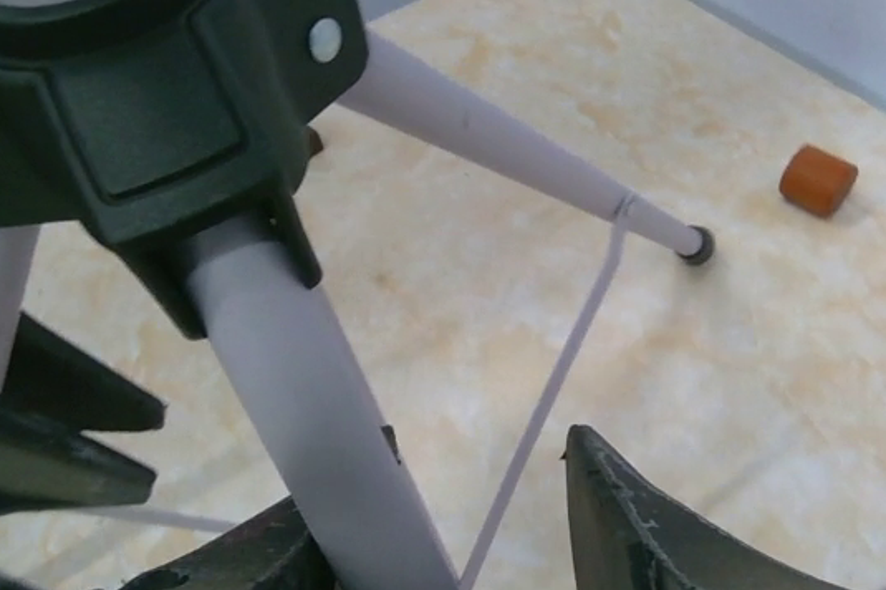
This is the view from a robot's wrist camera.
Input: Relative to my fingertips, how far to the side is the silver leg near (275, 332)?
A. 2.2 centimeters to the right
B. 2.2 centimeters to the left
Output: B
